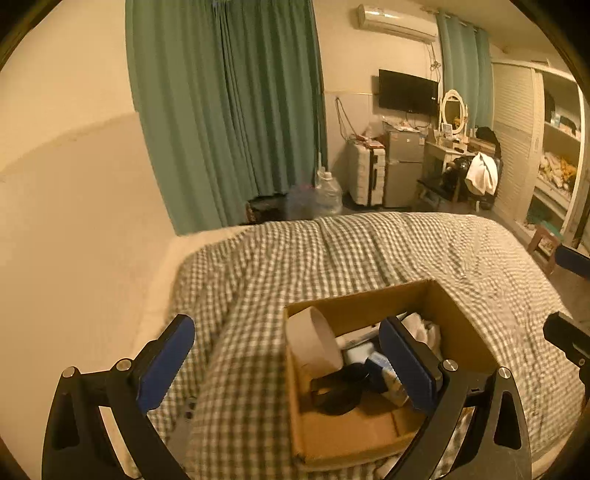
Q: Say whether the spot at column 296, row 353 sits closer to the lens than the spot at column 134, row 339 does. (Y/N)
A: Y
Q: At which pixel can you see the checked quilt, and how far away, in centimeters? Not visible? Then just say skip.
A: column 369, row 247, 55 cm
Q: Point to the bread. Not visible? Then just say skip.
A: skip
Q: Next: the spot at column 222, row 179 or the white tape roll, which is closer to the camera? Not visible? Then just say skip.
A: The white tape roll
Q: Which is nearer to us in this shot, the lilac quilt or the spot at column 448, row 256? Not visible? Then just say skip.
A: skip
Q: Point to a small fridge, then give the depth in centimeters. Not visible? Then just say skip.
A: column 402, row 170, 186 cm
